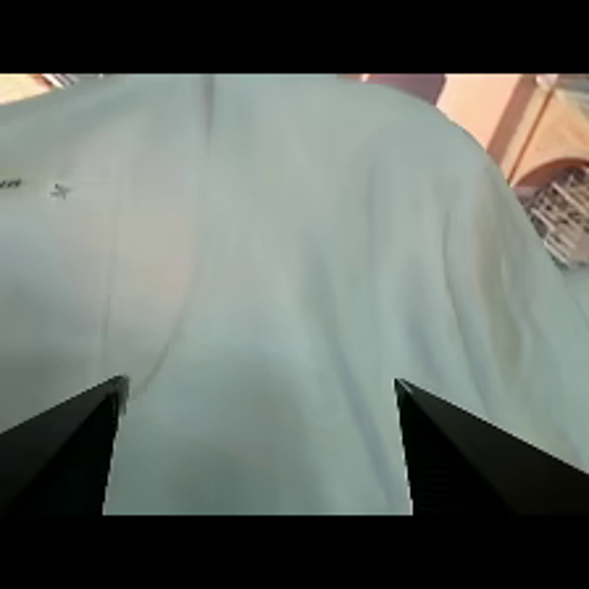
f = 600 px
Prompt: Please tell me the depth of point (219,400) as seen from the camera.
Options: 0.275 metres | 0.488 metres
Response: 0.275 metres

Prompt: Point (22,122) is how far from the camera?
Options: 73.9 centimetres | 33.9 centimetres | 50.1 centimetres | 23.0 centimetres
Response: 23.0 centimetres

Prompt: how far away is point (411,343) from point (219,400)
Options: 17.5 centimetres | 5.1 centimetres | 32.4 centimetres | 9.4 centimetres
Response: 9.4 centimetres

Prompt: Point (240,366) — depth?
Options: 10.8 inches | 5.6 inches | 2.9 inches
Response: 10.8 inches

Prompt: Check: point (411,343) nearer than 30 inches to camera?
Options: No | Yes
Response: Yes

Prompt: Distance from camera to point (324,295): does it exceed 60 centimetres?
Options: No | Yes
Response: No

